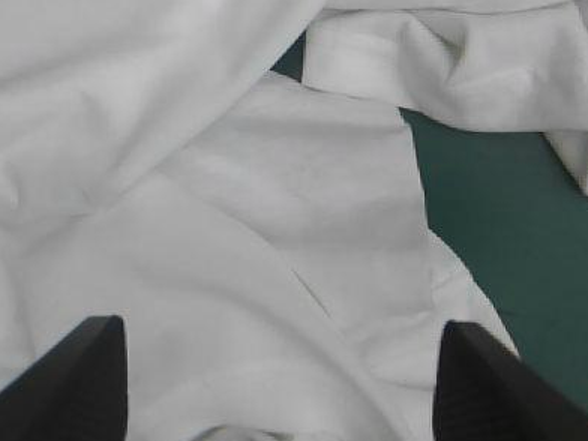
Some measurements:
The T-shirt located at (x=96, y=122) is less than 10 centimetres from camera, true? no
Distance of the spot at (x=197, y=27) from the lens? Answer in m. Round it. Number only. 0.24
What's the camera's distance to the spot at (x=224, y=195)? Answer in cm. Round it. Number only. 25
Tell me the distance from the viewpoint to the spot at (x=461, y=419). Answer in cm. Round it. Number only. 11
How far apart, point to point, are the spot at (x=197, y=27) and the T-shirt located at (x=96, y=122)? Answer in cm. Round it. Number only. 5
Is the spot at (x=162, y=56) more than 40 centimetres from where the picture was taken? no
